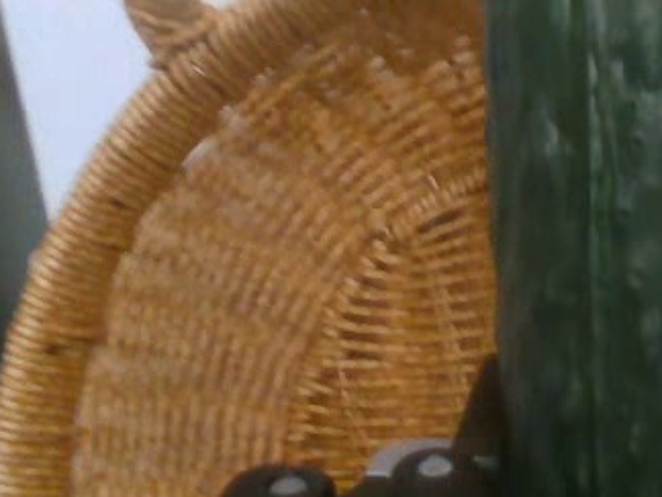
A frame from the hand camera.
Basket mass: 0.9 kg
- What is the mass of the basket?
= The basket's mass is 0.9 kg.
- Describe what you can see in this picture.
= A tan woven basket with a thick wrapped rim fills much of the view. A dark green object with a slightly streaky surface covers the right side, and some black parts with shiny grey spots show along the bottom edge.
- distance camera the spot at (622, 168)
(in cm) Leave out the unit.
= 13.8
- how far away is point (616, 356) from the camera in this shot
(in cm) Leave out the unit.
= 13.9
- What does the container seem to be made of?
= It seems to be made of woven wicker.
